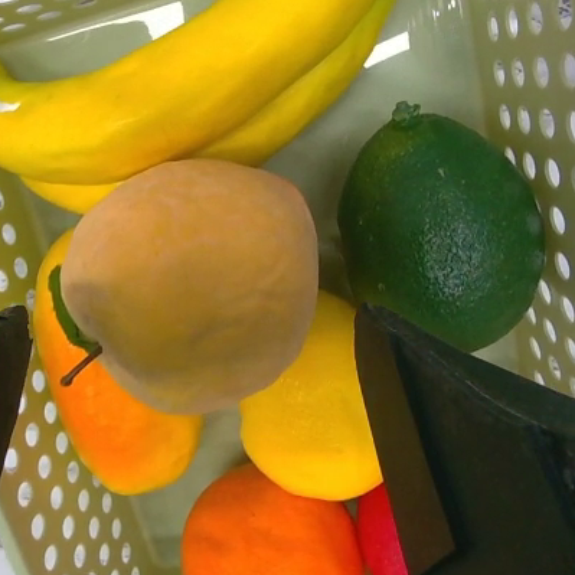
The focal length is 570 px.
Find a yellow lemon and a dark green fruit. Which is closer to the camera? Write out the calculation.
Yellow lemon: pixel (306, 433), depth ≈ 19.6 cm
Dark green fruit: pixel (440, 221), depth ≈ 16.6 cm
Comparison: 16.6 < 19.6
Closer: dark green fruit
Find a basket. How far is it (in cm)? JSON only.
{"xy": [502, 36], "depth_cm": 18.1}
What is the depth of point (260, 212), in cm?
15.0
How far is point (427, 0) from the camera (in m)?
0.206
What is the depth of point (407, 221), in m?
0.169
